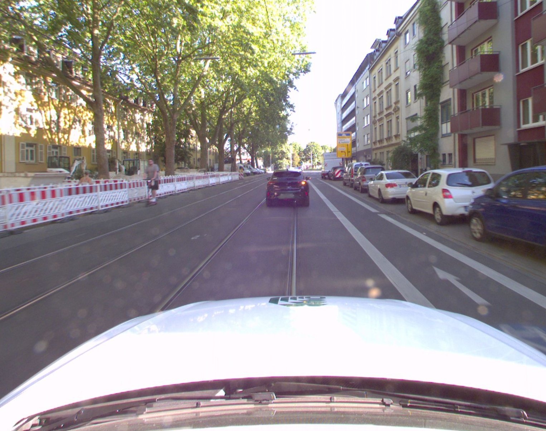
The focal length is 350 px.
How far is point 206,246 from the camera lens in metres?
6.82

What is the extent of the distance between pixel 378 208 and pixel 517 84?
1066 cm

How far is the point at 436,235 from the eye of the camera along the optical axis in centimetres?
771

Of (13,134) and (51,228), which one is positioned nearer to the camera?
(51,228)

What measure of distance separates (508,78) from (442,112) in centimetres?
723

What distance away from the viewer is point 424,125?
24.6m

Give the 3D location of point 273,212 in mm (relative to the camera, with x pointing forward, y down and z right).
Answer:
(11654, -160, 71)

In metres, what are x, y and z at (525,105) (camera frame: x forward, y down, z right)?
(15.92, -5.34, 12.58)

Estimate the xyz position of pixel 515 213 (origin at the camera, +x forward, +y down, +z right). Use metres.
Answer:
(5.73, -0.04, 4.15)

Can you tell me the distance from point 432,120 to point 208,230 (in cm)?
2177

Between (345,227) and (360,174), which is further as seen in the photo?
(360,174)

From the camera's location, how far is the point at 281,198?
12.8 metres

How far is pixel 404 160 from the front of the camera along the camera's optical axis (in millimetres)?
27397

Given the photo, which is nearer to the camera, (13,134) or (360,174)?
(360,174)

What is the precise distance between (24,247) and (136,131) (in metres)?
45.9

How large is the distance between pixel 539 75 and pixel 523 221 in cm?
1342

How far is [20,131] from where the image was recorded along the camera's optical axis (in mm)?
28505

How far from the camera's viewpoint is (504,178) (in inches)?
240

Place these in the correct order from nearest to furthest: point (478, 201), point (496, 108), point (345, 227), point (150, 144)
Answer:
1. point (478, 201)
2. point (345, 227)
3. point (496, 108)
4. point (150, 144)

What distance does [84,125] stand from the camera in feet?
120

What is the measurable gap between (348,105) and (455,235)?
70.9m

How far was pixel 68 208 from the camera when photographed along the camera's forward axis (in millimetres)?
11726

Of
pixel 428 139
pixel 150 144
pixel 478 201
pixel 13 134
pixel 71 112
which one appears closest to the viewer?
pixel 478 201
